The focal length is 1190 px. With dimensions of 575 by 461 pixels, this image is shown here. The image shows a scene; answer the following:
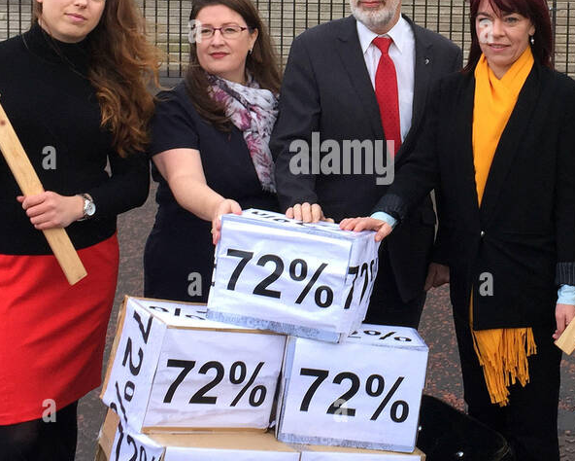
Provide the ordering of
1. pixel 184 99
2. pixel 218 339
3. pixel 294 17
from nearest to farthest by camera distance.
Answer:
pixel 218 339 < pixel 184 99 < pixel 294 17

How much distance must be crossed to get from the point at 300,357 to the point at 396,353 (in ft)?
0.94

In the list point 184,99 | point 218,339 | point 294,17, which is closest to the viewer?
point 218,339

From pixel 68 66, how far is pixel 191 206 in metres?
0.60

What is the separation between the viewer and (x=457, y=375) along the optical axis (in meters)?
6.12

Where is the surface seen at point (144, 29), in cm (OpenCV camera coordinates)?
(-49, -69, 411)

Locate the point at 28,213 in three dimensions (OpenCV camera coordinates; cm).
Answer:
(-78, -5, 363)

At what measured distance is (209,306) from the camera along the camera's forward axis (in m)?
3.36

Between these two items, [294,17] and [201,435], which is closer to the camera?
[201,435]

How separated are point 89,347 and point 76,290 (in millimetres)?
215

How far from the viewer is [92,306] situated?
3889 millimetres

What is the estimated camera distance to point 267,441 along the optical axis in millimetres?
3411

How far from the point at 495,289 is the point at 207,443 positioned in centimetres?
109

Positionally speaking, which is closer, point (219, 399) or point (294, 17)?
point (219, 399)

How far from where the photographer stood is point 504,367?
12.5 ft

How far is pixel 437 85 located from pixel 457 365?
102 inches

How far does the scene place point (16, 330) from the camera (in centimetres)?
373

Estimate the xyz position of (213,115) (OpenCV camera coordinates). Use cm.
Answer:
(-25, -39, 404)

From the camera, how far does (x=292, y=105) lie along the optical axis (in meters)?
4.10

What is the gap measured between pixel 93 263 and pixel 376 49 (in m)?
1.23

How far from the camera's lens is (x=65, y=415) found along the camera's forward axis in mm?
3913

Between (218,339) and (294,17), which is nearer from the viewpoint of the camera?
(218,339)

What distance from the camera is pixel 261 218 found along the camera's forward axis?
3435 mm
